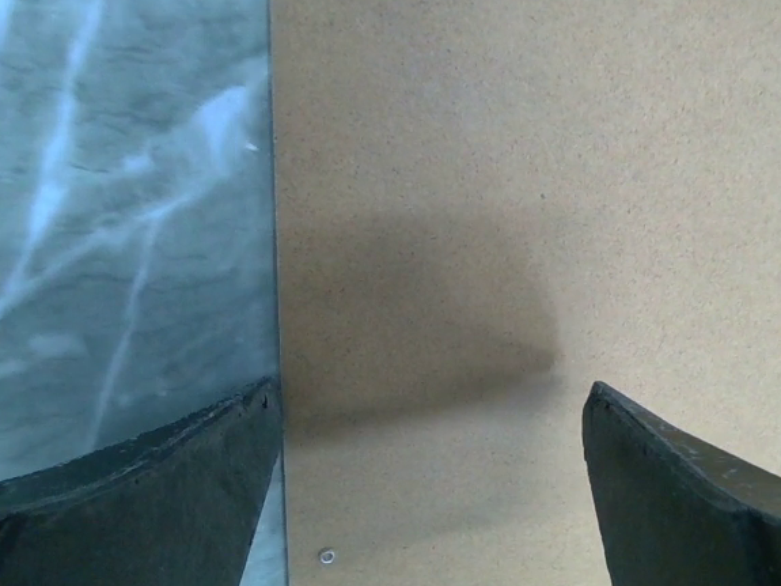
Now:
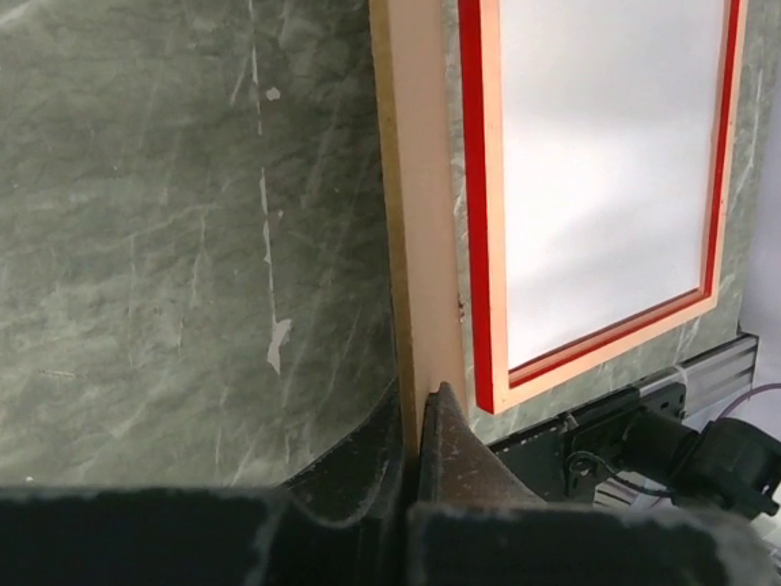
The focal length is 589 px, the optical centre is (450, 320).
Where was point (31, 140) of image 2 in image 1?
[279, 267]
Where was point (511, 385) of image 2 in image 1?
hidden
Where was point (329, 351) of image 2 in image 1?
hidden
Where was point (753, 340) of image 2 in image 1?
out of view
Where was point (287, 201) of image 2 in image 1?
hidden
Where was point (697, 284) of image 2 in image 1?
out of view
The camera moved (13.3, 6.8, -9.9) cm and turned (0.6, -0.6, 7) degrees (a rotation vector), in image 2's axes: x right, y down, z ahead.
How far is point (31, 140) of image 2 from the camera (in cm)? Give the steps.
Same point in image 1: (279, 267)
Lens distortion: small
Corrected for the turn = (279, 267) rotated by (-0.6, 0.6, -7) degrees = (281, 294)
Disparity in x = 281 - 31 = 250 px
Pixels from centre = 281 - 450 = -169 px
Depth = (focal length * move right - pixels from centre * move ahead) / disparity = (589 * 13.3 - (-169) * (-9.9)) / 250 = (7833.7 - 1673.1) / 250 = 6160.6 / 250 = 24.6 cm
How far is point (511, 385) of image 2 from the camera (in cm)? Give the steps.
Same point in image 1: hidden, so can't triangulate
Depth ~ 45.3 cm
